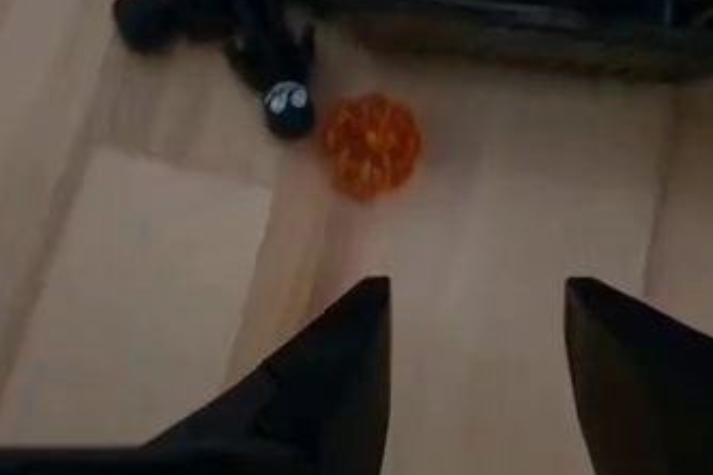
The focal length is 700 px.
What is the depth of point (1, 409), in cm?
14.3
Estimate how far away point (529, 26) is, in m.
0.140
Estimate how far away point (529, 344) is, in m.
0.167
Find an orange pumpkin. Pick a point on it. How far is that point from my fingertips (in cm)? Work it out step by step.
Where the fingertips would meet: pixel (496, 312), depth ≈ 11.0 cm
Orange pumpkin: pixel (370, 140), depth ≈ 16.6 cm
Ahead = object depth - fingertip depth = 16.6 - 11.0 = 5.6 cm
Right of the fingertips ≈ -2.5 cm
Down from the fingertips ≈ -3.1 cm
Distance = sqrt(ahead^2 + right^2 + down^2) = sqrt(5.6^2 + (-2.5)^2 + (-3.1)^2) = 6.9 cm
